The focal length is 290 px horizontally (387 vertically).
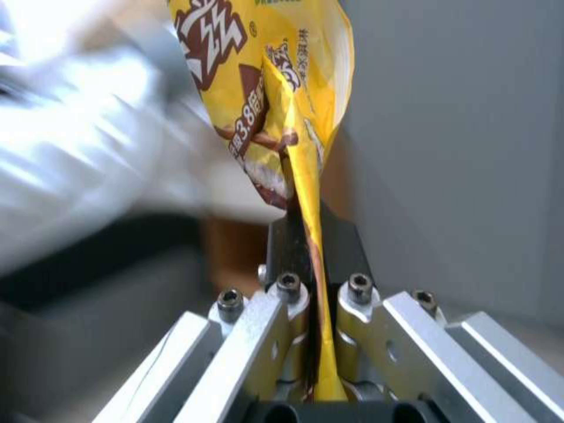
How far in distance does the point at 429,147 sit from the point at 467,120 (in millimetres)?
109

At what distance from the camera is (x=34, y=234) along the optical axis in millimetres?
577

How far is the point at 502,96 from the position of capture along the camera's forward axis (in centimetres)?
72.4

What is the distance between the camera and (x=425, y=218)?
872mm

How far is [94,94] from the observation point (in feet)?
2.207

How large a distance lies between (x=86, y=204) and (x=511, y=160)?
1042mm

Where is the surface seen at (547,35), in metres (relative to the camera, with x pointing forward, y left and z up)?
(0.652, -0.614, 0.306)

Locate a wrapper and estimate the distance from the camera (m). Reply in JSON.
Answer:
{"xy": [277, 99], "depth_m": 0.151}

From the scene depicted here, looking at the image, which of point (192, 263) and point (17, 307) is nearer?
point (17, 307)

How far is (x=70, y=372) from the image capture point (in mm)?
663

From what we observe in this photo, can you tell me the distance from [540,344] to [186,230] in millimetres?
998

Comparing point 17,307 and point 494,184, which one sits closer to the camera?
point 17,307

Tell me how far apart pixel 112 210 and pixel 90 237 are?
63 mm

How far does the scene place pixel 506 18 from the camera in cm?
69.6

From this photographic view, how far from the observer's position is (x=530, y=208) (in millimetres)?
720

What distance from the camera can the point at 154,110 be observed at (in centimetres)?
72.8

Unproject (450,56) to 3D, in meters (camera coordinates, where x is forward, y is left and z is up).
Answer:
(0.786, -0.471, 0.326)
